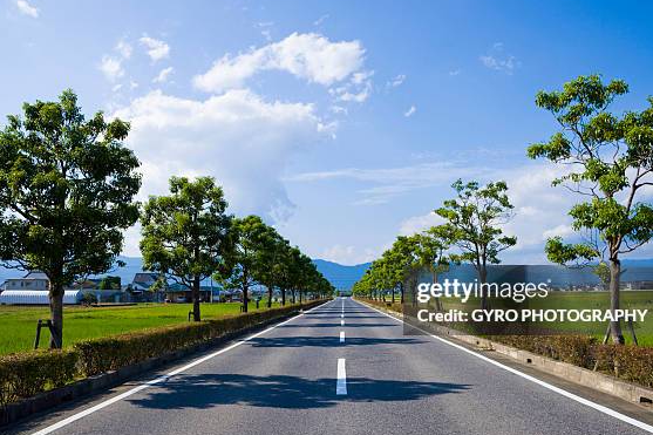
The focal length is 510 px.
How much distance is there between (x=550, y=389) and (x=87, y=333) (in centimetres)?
1921

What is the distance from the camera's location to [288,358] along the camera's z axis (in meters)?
13.1

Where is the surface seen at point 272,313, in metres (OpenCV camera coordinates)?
(-3.50, 6.25, 33.18)

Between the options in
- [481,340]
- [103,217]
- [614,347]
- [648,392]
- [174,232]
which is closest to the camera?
[648,392]

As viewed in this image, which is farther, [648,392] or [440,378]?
[440,378]

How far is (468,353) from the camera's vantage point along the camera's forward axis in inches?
543

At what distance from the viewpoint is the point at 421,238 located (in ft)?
132

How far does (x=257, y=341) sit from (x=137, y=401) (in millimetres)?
10301

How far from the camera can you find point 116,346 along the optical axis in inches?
403

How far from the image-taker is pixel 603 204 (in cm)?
1098

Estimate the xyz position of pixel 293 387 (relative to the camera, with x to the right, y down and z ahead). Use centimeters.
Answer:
(-57, 294, 882)

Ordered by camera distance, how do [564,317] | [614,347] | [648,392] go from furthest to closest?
[564,317] > [614,347] > [648,392]

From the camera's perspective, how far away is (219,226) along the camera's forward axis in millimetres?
22179

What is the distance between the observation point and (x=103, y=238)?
37.3ft

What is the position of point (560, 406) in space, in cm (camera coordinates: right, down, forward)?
(331, 267, 710)

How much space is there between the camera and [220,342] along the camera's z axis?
711 inches

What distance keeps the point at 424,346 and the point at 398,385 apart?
7116 mm

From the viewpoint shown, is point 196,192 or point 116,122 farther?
point 196,192

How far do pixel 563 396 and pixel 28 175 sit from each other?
35.5 feet

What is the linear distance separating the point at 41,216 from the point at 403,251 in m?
39.0

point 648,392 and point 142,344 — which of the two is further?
point 142,344

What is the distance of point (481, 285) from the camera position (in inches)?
843

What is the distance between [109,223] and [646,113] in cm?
1205
